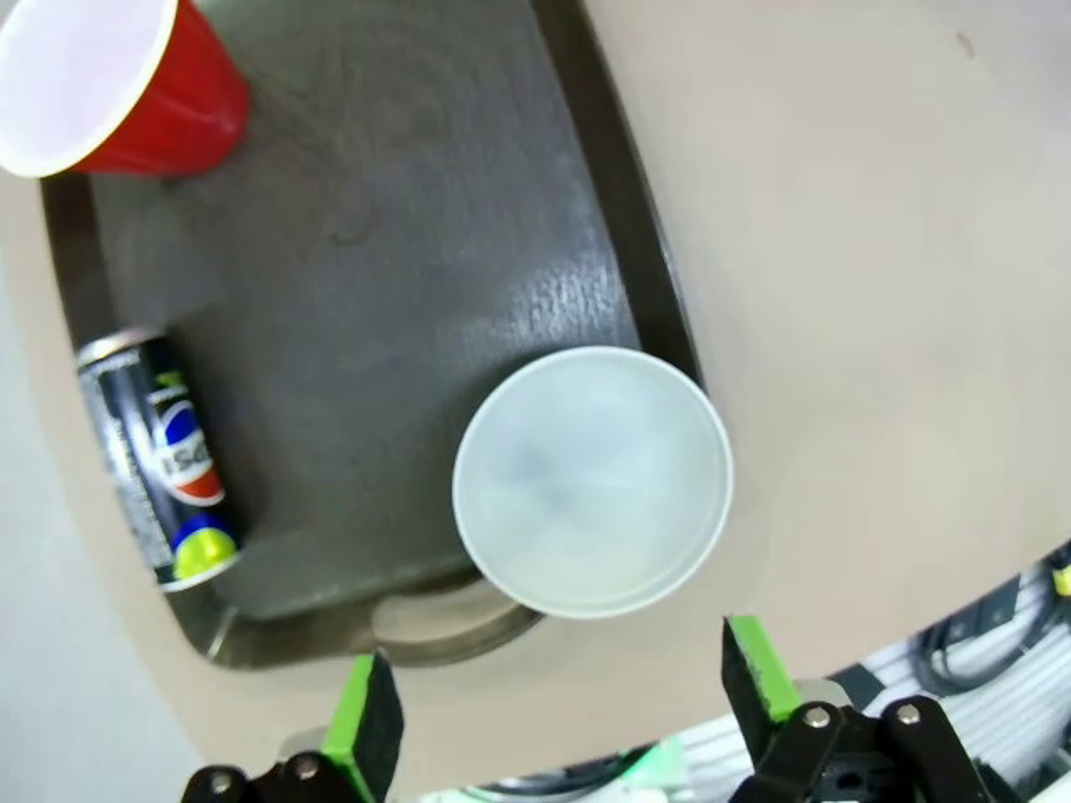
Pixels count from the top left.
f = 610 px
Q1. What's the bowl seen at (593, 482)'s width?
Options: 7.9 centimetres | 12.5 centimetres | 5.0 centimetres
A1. 12.5 centimetres

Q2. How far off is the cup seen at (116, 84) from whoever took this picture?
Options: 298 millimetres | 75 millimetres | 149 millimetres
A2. 149 millimetres

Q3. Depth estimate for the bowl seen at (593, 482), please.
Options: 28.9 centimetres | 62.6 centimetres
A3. 28.9 centimetres

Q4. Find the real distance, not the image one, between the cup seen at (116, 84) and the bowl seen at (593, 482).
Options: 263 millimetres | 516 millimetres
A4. 263 millimetres

